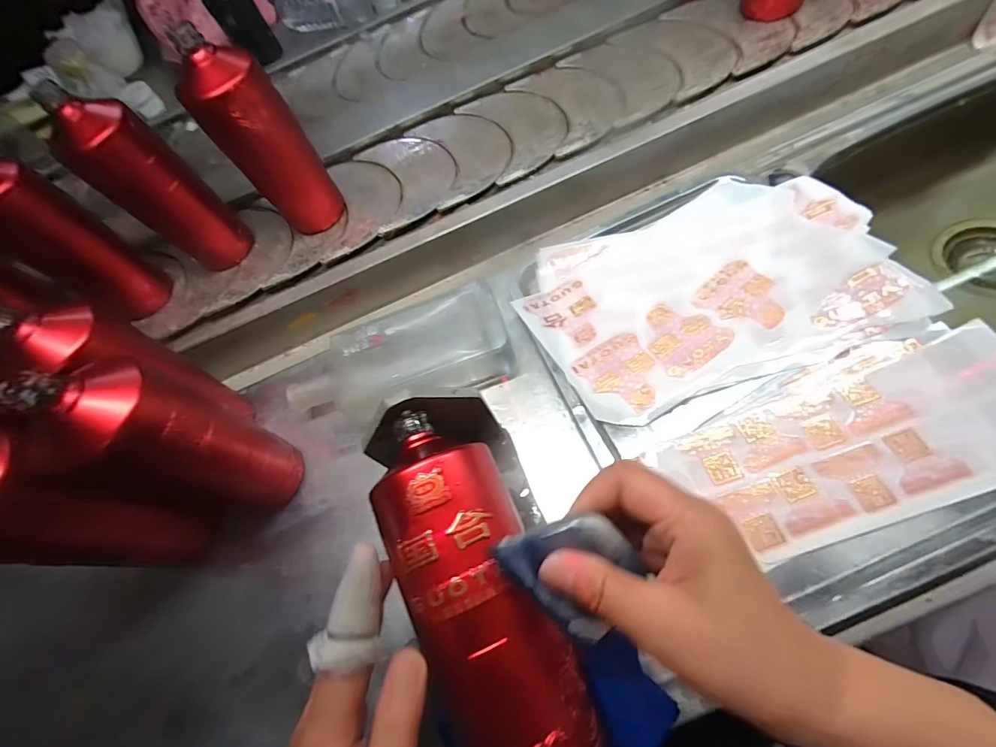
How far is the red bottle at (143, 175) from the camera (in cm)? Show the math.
Edge pixels: (37, 83), (239, 264)
True size: about 31.9 cm
Apparent size = sqrt((239 - 37)^2 + (264 - 83)^2) = 271 px
Focal length: about 440 px
Depth = focal length * true size / apparent size = 440 * 31.9 / 271 = 51.8 cm
